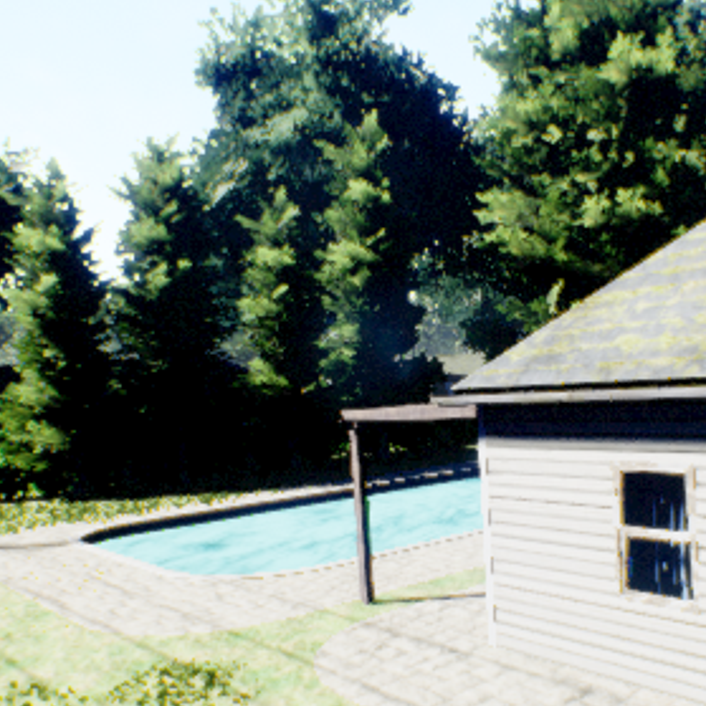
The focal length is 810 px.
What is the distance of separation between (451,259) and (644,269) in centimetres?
5500

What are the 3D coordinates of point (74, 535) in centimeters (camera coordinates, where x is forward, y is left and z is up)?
(2216, 733, -499)

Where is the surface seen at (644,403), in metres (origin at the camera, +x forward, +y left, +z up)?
(8.50, -3.19, -0.57)

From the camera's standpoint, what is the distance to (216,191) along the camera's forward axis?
48447 mm

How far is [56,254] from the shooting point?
102ft

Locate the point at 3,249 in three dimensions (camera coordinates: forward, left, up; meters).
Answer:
(53.05, 21.02, 6.00)

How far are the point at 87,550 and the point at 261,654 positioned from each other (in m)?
10.2

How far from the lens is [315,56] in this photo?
4584 cm

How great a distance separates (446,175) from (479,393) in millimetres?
52488

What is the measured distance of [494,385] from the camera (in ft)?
32.7

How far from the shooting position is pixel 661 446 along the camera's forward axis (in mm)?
8321

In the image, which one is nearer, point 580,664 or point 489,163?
point 580,664

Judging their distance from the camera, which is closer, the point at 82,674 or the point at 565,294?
the point at 82,674

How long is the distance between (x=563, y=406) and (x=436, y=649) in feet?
12.3

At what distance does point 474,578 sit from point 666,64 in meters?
28.3

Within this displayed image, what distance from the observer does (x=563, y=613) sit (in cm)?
940

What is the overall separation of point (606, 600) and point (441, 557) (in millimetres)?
7357

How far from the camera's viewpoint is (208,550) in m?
25.3

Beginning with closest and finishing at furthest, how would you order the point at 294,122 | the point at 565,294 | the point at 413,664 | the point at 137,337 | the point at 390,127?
1. the point at 413,664
2. the point at 137,337
3. the point at 565,294
4. the point at 294,122
5. the point at 390,127

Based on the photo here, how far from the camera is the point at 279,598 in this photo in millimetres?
13801

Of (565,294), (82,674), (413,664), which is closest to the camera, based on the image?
(413,664)

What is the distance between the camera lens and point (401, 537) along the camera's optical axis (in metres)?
29.7

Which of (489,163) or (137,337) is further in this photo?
(489,163)
